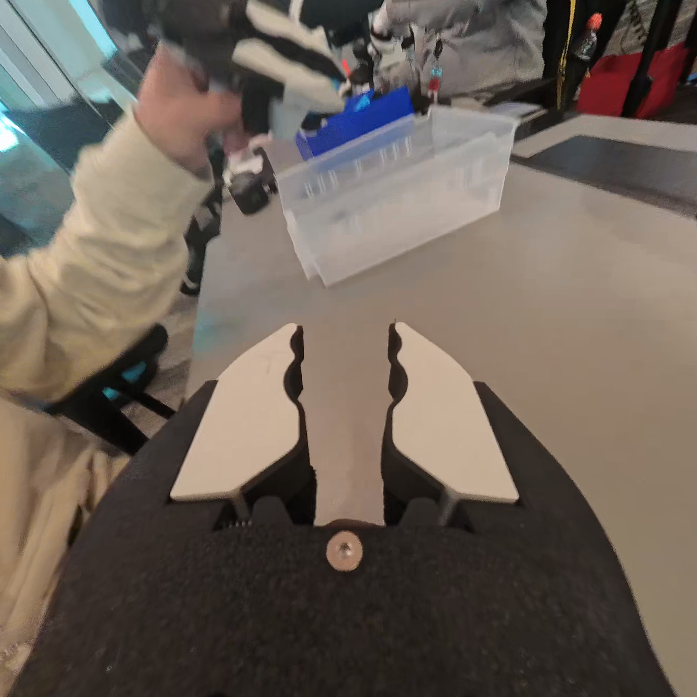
Range to point <141, 66>?
Roughly 128.3 cm.

Say whether point <130, 316> is located less than 20 cm from the camera that shot this. True or false?
False

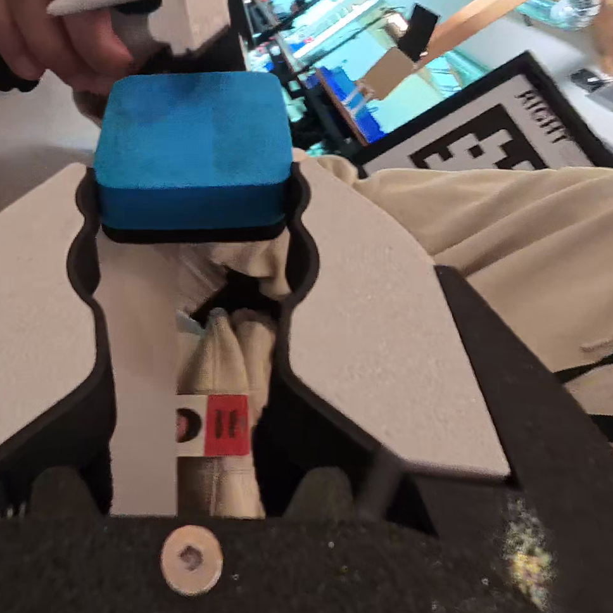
Range to point <218, 593>?
Roughly 5.2 cm.

Say whether point <490, 432> is located less than 3 cm from the camera that shot this. True or false?
False

